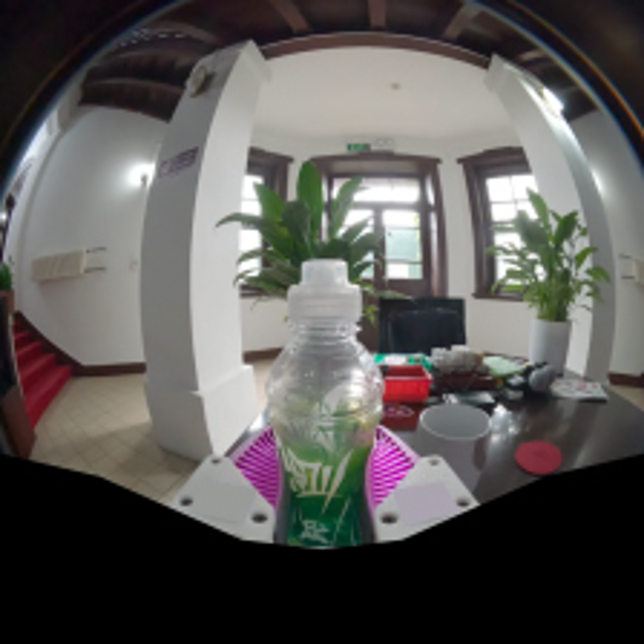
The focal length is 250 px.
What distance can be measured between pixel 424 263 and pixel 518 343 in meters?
1.85

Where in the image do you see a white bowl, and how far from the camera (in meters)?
(455,426), 0.245 meters

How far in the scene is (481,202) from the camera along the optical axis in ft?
9.29

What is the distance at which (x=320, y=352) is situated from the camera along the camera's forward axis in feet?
0.30

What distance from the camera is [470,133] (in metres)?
2.38

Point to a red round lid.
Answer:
(539,455)

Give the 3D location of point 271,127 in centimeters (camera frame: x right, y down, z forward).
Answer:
(-75.0, -278.5, 276.3)

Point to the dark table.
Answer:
(562, 432)

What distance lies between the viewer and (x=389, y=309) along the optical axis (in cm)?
112.9

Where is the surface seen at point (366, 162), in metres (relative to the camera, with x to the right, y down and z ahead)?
(0.640, -2.357, 3.168)

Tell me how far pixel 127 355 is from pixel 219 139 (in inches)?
104.04

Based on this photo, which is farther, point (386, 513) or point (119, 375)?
point (119, 375)

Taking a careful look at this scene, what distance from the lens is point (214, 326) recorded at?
1.27 m

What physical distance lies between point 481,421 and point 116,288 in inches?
129.73

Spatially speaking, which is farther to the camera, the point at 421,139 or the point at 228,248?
the point at 421,139

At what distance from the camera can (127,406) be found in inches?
62.57

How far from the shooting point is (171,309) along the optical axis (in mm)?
1096

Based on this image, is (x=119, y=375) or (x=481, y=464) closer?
(x=481, y=464)

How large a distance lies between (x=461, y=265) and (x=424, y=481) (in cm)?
366.9

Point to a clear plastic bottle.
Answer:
[326,389]

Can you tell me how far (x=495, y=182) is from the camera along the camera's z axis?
258.0 centimetres

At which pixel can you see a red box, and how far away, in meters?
(406,383), 0.457 meters
